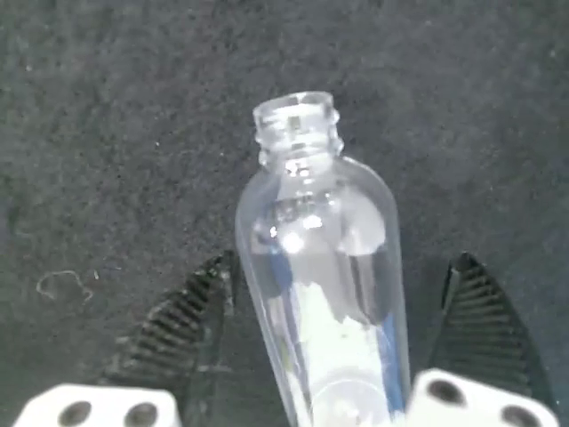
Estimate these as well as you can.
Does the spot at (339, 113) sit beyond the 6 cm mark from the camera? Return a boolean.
True

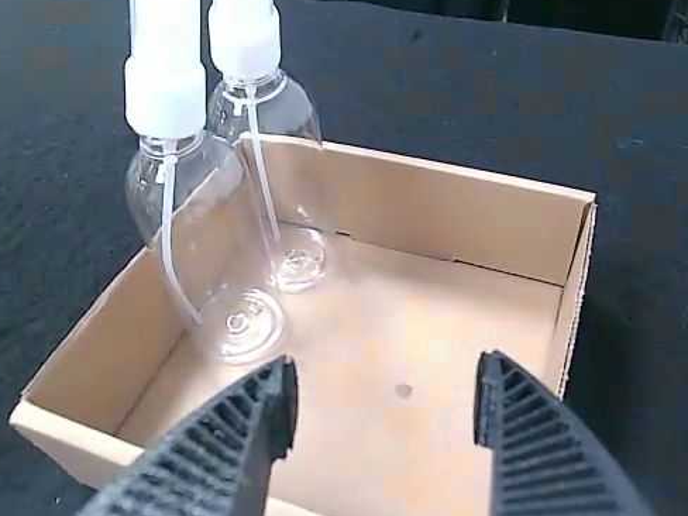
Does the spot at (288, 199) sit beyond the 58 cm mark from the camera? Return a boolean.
False

